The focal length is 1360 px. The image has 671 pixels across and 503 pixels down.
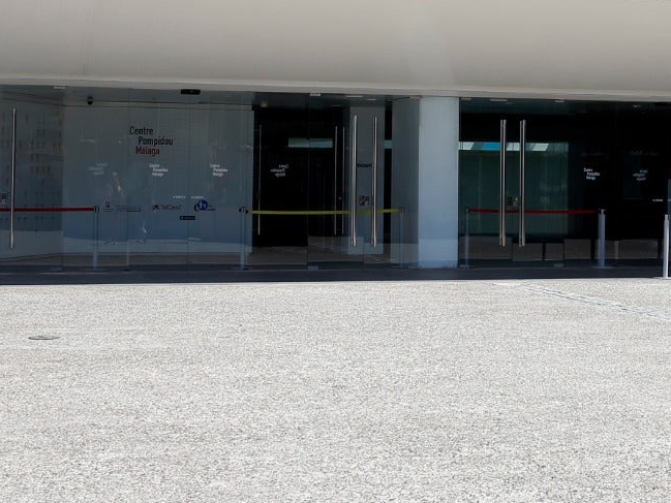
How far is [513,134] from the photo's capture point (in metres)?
25.3

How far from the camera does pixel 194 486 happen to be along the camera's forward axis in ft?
23.5

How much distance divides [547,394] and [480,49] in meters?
11.3

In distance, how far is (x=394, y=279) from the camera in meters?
20.1

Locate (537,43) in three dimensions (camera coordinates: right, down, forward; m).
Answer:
(3.03, -3.13, 20.27)

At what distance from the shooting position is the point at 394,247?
22883 millimetres

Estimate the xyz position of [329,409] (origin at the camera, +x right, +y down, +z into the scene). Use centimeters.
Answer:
(-3, 104, 926)

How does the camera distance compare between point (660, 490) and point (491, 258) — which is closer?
point (660, 490)

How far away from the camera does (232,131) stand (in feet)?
78.0

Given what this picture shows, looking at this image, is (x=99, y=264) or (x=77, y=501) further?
(x=99, y=264)

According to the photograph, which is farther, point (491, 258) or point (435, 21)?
point (491, 258)

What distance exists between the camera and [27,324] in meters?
14.4

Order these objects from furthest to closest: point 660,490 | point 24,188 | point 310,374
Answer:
point 24,188, point 310,374, point 660,490

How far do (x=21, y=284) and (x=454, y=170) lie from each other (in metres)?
6.85

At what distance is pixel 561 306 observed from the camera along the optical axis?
16201 millimetres

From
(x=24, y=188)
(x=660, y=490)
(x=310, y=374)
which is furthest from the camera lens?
(x=24, y=188)

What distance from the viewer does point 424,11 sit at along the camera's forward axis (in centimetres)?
1936

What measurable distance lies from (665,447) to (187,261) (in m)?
16.2

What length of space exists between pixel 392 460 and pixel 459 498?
3.09 ft

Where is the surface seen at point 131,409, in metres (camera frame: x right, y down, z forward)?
(-1.32, 1.03, 9.37)

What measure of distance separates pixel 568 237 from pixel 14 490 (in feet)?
64.2

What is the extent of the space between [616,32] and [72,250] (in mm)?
9688

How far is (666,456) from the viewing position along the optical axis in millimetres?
7646
